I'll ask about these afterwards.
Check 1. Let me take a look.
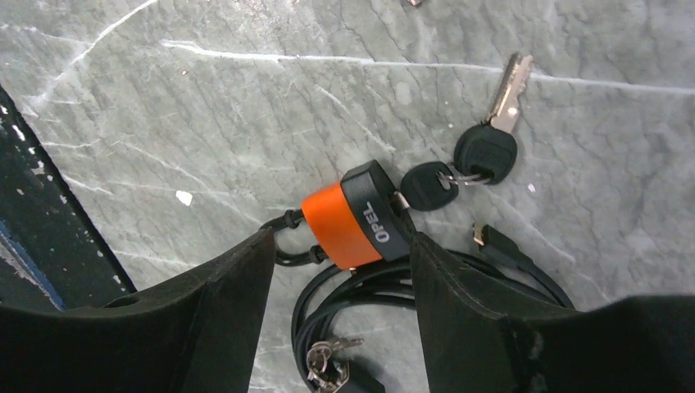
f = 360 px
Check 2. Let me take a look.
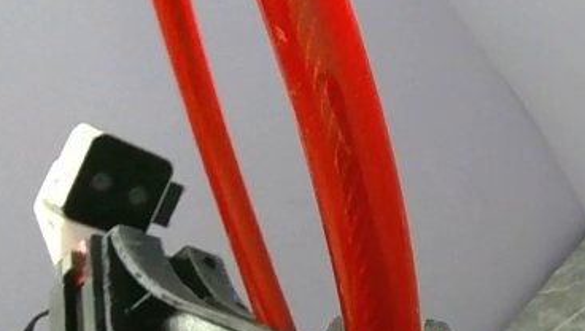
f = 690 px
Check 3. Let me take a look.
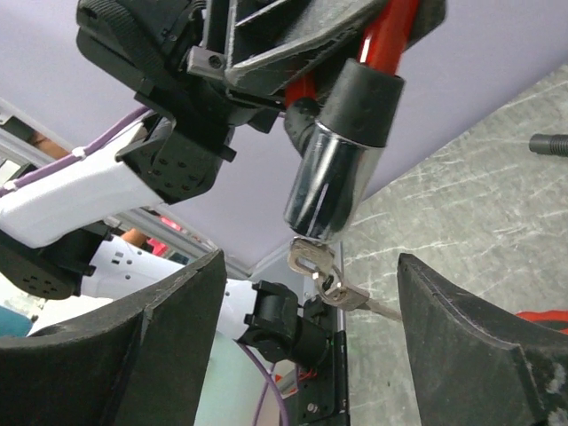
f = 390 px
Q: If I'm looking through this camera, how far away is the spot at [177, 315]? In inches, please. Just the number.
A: 4.1
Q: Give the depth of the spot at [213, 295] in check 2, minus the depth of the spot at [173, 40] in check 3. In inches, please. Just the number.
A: 2.2
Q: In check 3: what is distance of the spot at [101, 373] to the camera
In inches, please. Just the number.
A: 2.8
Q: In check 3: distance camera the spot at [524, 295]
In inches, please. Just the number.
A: 15.2
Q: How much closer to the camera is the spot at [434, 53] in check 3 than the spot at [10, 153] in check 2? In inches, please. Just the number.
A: 6.8
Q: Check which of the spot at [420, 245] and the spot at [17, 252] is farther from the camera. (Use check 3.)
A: spot at [420, 245]
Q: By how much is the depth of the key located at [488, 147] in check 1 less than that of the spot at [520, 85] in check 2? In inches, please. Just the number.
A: 27.4
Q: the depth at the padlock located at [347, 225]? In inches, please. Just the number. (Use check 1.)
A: 6.5
